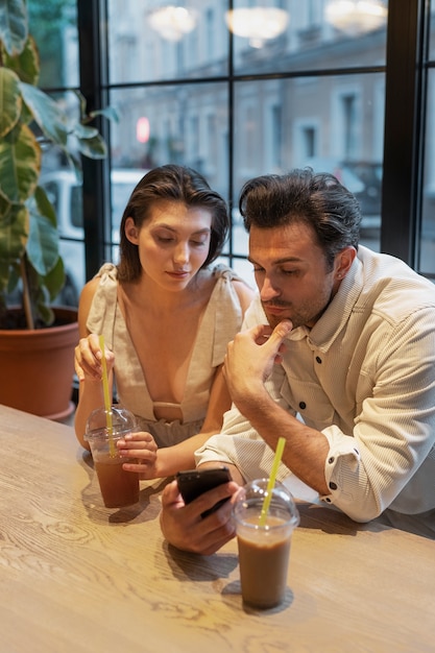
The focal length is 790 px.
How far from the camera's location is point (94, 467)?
1.72m

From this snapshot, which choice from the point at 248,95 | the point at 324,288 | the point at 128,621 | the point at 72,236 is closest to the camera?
the point at 128,621

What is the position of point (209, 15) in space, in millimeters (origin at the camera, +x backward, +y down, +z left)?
(-3447, -1366, 37)

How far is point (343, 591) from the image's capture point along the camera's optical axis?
48.4 inches

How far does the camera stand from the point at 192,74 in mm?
3555

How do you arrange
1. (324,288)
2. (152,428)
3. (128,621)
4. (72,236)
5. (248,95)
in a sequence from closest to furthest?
1. (128,621)
2. (324,288)
3. (152,428)
4. (248,95)
5. (72,236)

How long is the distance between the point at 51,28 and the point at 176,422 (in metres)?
2.50

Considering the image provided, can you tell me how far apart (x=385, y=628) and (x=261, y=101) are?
8.54ft

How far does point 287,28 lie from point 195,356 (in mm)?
1920

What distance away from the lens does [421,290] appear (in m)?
1.65

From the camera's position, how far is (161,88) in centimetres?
363

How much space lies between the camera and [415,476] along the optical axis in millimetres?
1795

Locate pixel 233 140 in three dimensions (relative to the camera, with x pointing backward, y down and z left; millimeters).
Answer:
(-3230, -766, -64)

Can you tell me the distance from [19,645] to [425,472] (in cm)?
102

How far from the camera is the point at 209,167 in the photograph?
376cm

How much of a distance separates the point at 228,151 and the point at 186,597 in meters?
2.36

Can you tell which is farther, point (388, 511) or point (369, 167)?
point (369, 167)

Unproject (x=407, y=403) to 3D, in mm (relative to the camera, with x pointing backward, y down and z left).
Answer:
(-1503, 147, -363)

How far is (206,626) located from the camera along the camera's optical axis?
3.76 feet

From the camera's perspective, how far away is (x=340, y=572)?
1.29 metres

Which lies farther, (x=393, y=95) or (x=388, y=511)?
(x=393, y=95)

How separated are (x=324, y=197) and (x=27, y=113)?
205 cm

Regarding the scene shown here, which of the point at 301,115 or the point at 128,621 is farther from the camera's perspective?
the point at 301,115
